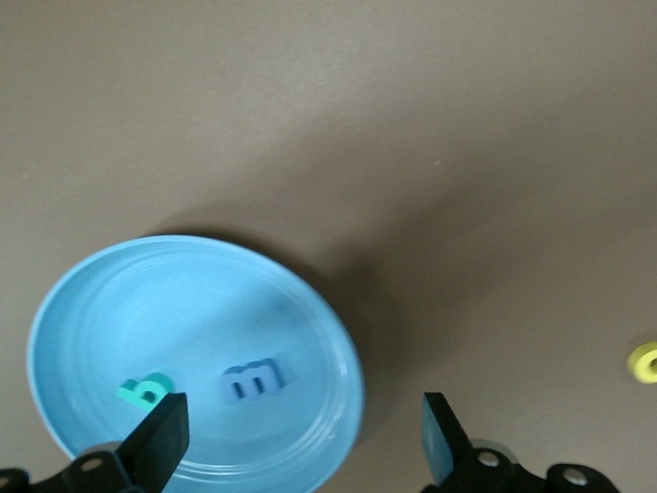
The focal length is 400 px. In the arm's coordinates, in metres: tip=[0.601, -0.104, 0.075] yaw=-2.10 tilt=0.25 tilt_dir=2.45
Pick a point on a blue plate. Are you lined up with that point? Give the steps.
Blue plate: at (72, 309)
Where the gripper would land: (318, 322)
Error right in the image ≈ -0.145 m
Error up in the image ≈ 0.007 m
Image right, in the arm's axes = (cos(yaw), sin(yaw)) = (cos(-2.10), sin(-2.10)) = (-0.505, -0.863)
Image up, in the arm's axes = (-sin(yaw), cos(yaw)) = (0.863, -0.505)
Move = error right · image right + error up · image up = -0.145 · (-0.505, -0.863) + 0.007 · (0.863, -0.505) = (0.079, 0.122) m
Goal = tip + move = (0.601, -0.104) + (0.079, 0.122) = (0.680, 0.018) m
Distance to move = √(0.079² + 0.122²) = 0.145 m
Lined up (within 0.02 m)? 0.145 ≥ 0.02, so no
